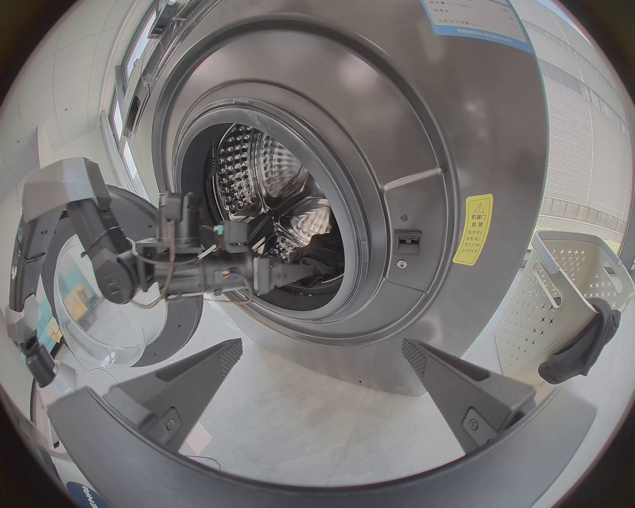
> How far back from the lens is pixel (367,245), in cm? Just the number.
14.4
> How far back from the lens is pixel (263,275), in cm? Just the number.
21.4
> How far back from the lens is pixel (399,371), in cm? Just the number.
26.0
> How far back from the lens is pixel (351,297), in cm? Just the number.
19.5
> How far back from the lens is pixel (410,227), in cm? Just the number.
12.0
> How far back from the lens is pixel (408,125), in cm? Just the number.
8.0
